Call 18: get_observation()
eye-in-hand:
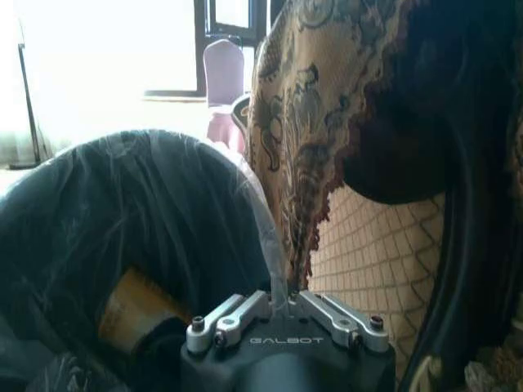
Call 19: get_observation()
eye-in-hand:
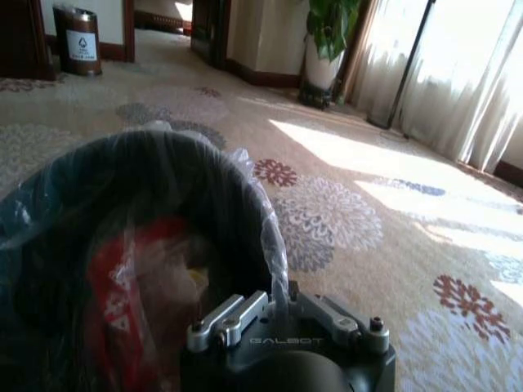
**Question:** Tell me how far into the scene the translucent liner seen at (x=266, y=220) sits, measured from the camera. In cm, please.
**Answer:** ~19.4 cm

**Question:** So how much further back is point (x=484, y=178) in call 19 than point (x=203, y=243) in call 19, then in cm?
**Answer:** ~164.1 cm

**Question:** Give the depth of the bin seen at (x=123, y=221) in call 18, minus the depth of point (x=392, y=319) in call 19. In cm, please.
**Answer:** -49.8 cm

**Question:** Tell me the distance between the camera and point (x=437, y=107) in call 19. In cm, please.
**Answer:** ~214.7 cm

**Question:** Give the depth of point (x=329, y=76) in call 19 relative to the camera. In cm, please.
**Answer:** ~222.2 cm

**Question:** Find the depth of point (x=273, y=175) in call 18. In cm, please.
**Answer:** ~32.7 cm

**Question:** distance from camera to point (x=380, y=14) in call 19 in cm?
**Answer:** ~244.9 cm

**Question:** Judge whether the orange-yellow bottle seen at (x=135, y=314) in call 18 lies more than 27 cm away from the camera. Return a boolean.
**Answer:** false

